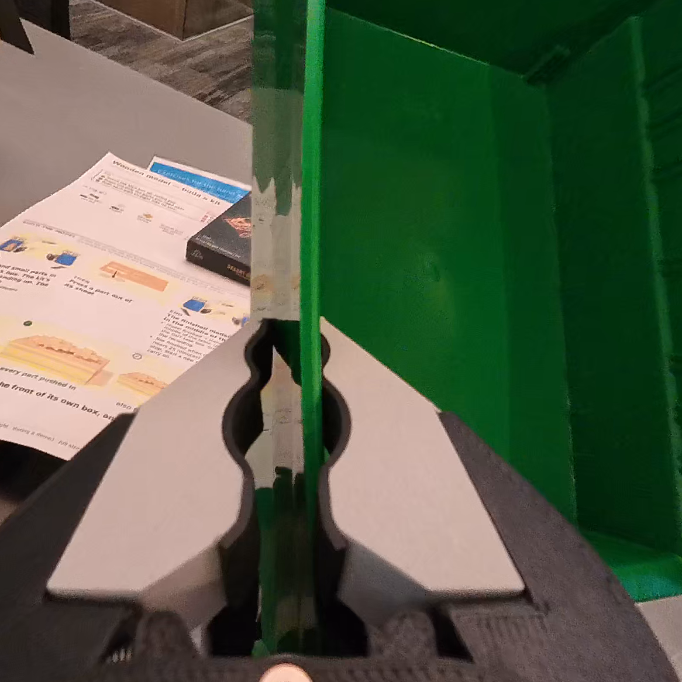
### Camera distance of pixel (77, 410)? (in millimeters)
290

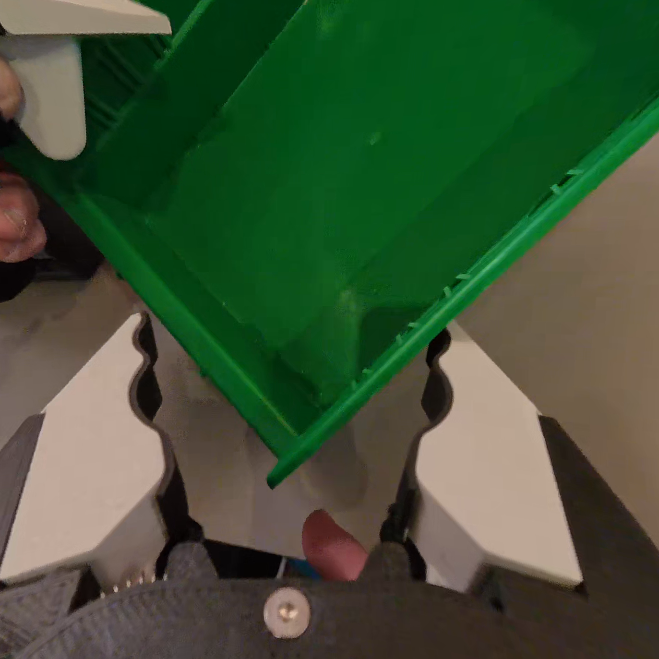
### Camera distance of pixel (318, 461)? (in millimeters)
205

